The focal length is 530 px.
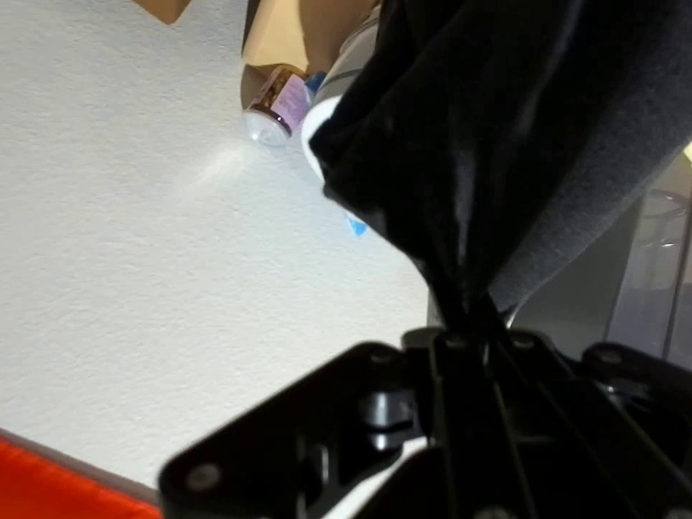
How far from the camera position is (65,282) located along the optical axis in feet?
2.508

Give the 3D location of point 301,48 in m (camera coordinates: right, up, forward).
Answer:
(-0.069, 0.332, 0.835)

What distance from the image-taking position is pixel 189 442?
0.787 metres

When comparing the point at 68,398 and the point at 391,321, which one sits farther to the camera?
the point at 391,321

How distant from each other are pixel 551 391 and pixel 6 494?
80.1 cm

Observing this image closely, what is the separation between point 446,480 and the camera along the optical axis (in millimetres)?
79

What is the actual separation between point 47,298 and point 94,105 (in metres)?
0.301

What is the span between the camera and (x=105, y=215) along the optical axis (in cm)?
80.1

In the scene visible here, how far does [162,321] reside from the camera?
2.639 ft

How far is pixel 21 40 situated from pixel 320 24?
0.444 meters

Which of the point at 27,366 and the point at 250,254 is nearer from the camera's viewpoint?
the point at 27,366

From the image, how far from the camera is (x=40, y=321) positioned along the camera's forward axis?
743 mm

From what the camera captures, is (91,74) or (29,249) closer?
(29,249)

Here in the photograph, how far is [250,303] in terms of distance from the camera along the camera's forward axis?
2.826 feet

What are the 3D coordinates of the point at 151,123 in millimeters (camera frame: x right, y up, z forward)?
(-309, 216, 851)

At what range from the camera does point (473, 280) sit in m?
0.146

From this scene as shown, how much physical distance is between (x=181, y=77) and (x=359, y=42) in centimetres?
44.4

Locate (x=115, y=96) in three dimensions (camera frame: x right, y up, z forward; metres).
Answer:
(-0.359, 0.255, 0.836)

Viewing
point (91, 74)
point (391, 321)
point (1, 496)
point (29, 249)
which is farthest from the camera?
point (391, 321)

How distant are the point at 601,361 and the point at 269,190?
32.60 inches

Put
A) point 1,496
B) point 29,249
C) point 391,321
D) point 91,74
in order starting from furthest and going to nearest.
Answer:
point 391,321
point 91,74
point 29,249
point 1,496

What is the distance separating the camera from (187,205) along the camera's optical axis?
0.851m

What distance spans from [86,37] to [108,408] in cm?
56.4
